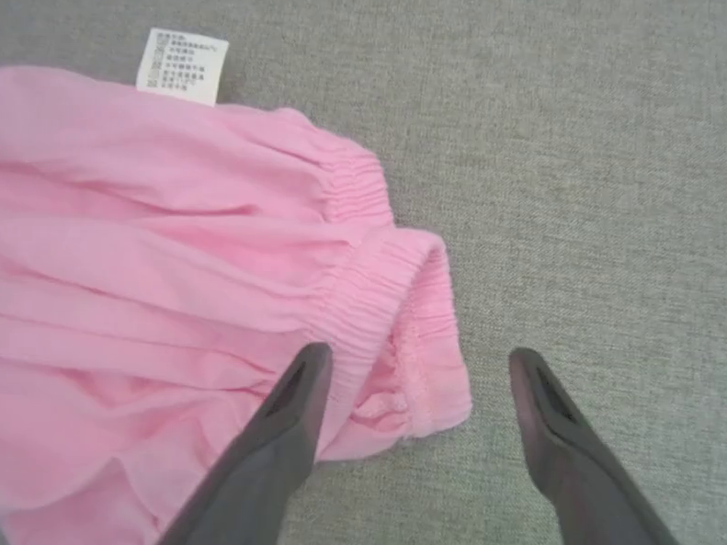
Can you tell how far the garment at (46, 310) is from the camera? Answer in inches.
5.1 inches

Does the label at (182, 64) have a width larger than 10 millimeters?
Yes

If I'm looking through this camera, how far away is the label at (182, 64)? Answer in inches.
5.6 inches

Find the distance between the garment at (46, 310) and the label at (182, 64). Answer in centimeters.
8.6 centimeters

